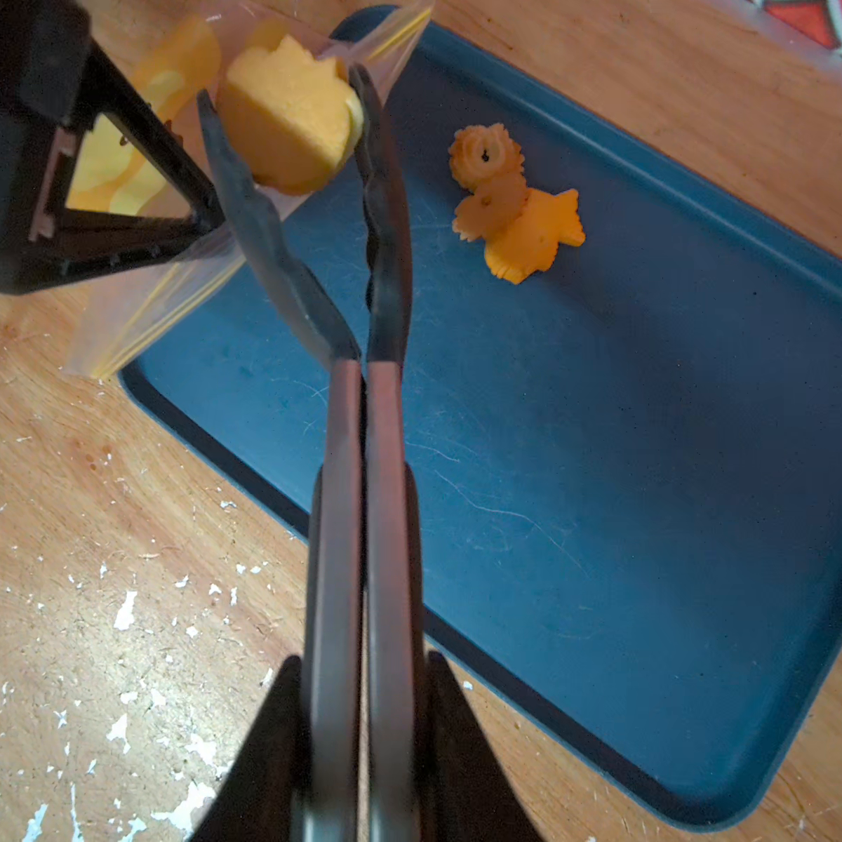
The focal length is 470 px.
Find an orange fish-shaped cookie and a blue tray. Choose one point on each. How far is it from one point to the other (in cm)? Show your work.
Orange fish-shaped cookie: at (522, 247), depth ~ 24.7 cm
Blue tray: at (681, 416), depth ~ 25.0 cm
Difference in the image plane ~ 11.9 cm
Depth difference = 25.0 - 24.7 = 0.3 cm
Straight-line distance = sqrt(difference in the image plane**2 + depth difference**2) = sqrt(11.9**2 + 0.3**2) = 11.9 cm
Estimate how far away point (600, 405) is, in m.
0.252
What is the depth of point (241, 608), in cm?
25.1
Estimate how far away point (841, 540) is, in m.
0.237
